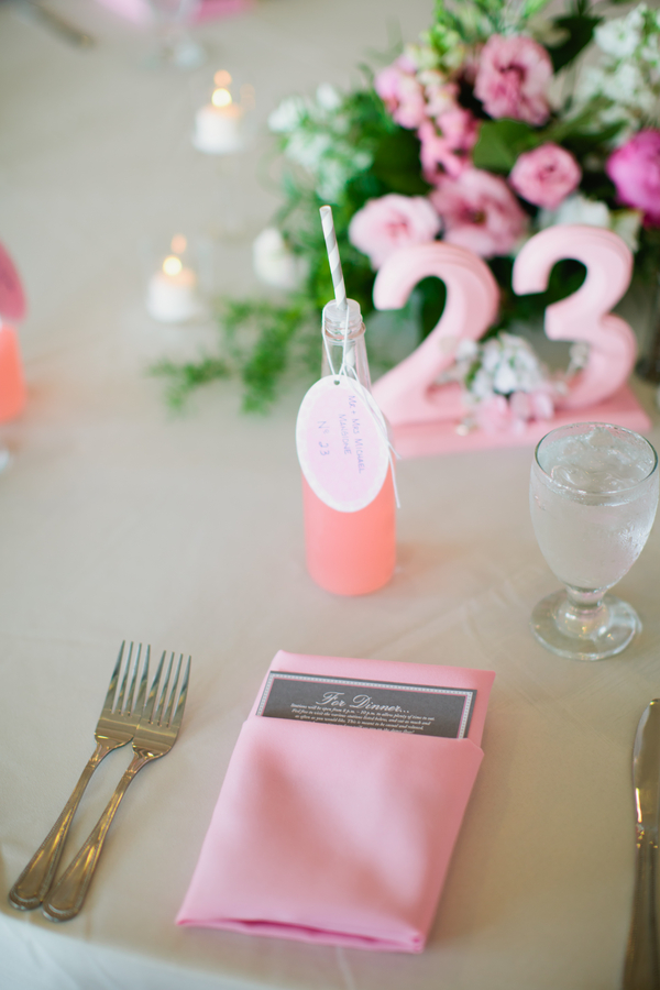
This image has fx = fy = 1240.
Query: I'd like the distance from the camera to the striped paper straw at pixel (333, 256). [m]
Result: 0.666 metres
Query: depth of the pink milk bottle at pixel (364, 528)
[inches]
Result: 29.7 inches
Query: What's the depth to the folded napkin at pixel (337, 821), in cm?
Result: 62.7 centimetres
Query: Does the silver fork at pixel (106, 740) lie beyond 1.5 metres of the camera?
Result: no
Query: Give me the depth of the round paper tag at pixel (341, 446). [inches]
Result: 28.2 inches
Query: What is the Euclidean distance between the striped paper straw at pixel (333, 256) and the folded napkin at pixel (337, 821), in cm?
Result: 29.5 centimetres
